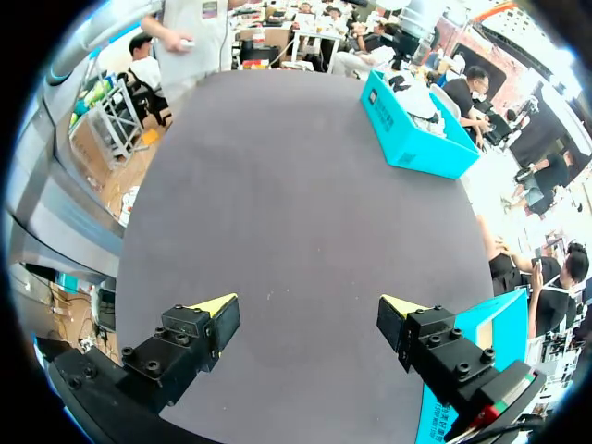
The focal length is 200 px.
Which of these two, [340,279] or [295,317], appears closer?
[295,317]

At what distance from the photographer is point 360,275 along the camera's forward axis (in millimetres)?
342

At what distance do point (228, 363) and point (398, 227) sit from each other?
428 mm

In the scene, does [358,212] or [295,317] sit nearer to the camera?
[295,317]

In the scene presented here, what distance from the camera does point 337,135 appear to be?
0.490 m

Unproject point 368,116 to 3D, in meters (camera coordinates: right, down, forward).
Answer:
(0.200, -0.378, 0.561)

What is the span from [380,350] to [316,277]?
0.185m

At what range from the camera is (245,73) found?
61.5cm

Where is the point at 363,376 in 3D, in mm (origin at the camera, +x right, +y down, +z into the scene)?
(96, 267, 263)

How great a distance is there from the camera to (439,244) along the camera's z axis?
0.400 metres

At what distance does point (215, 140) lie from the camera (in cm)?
42.5

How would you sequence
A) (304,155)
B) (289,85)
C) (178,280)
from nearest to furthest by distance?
(178,280) → (304,155) → (289,85)

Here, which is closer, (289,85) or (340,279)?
(340,279)

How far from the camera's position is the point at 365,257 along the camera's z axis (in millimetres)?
358

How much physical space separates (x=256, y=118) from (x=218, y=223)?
1.085 ft

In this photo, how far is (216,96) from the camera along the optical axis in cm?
51.5

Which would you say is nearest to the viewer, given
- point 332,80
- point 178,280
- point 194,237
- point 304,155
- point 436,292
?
point 178,280

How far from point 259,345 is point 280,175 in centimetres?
33.4

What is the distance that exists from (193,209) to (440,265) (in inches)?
21.93

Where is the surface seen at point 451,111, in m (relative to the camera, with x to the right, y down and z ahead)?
(1.221, -0.997, 1.110)

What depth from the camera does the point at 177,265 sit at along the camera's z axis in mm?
294

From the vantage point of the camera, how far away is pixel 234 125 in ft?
1.497

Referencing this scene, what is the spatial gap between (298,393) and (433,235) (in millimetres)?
445
